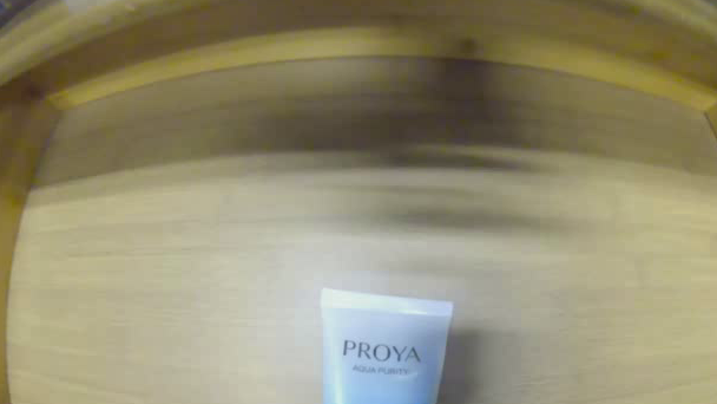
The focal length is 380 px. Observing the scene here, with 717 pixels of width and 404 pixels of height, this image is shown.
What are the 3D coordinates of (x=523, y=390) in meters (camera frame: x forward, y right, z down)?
(0.137, 0.074, 0.092)

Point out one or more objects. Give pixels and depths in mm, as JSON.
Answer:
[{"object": "open drawer", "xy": [205, 256], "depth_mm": 170}]

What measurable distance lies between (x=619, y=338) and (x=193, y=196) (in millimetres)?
232

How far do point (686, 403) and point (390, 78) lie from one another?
0.28 meters

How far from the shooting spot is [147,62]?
210mm

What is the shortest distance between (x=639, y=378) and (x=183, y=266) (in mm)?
242

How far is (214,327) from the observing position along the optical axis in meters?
0.15

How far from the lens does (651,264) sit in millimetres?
162

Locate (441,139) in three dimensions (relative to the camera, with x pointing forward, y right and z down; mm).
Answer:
(194, 42, -38)

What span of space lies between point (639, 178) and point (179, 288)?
10.44 inches

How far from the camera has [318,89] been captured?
21.1 centimetres

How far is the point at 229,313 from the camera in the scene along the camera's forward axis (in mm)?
158

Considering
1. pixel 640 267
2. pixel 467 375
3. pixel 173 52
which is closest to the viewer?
pixel 467 375

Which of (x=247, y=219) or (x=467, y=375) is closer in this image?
(x=467, y=375)

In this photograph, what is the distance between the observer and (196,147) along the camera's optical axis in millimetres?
197

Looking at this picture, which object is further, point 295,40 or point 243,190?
point 295,40

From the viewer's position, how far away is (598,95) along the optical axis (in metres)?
0.21

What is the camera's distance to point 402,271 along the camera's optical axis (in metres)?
0.16
